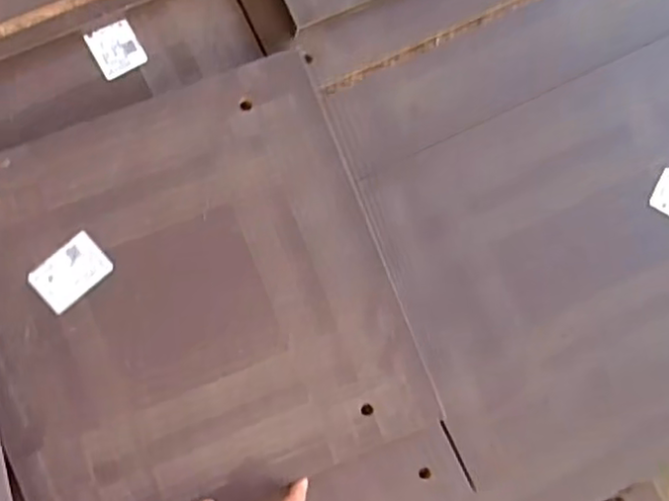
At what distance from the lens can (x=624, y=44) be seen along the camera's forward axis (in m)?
0.683

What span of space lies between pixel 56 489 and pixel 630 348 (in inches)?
21.32

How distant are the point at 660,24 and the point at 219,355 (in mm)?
520

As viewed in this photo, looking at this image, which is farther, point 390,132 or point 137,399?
point 390,132

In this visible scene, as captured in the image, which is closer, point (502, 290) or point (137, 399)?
point (137, 399)

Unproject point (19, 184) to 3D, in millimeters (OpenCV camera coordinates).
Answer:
(-264, -56, 541)

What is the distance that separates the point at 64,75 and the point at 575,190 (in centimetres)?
47.7

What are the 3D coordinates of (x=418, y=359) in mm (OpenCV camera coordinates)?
(71, 96, 597)

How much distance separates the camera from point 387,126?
630 mm

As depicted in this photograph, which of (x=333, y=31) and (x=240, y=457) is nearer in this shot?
(x=240, y=457)

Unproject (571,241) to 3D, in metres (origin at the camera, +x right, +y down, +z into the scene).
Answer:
(0.217, -0.006, 0.662)

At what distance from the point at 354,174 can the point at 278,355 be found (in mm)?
173

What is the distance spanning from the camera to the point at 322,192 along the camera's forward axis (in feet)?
1.949

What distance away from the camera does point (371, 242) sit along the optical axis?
1.971ft

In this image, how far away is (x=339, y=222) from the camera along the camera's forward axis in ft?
1.954

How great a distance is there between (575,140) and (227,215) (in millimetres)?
338

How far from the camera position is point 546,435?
647mm

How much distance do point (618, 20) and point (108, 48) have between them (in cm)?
47.3

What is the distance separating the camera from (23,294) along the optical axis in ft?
1.738

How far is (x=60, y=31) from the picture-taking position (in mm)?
571

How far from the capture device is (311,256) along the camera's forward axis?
0.586 meters
